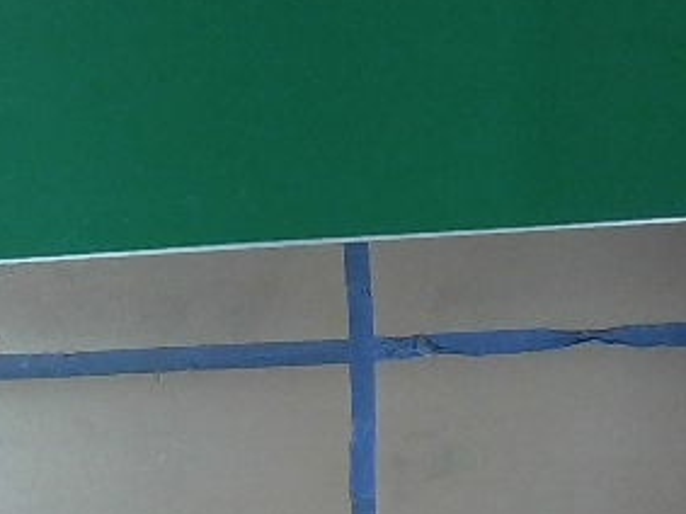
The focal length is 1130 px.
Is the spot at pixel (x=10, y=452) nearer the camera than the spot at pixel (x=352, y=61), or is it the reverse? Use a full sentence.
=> Of the spot at pixel (x=10, y=452) and the spot at pixel (x=352, y=61), the one in front from the camera's view is the spot at pixel (x=352, y=61).
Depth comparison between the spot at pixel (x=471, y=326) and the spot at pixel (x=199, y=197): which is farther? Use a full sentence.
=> Checking the spot at pixel (x=471, y=326) against the spot at pixel (x=199, y=197), the farther from the camera turns out to be the spot at pixel (x=471, y=326).
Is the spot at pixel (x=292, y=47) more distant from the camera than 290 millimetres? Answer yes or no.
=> Yes
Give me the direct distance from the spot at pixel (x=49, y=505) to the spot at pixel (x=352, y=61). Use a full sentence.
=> Between the spot at pixel (x=49, y=505) and the spot at pixel (x=352, y=61), the distance is 216 millimetres.
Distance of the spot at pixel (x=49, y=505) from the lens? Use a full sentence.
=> From the lens, the spot at pixel (x=49, y=505) is about 446 millimetres away.
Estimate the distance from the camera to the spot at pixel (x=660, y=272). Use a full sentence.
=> The distance between the lens and the spot at pixel (x=660, y=272) is 470 millimetres.
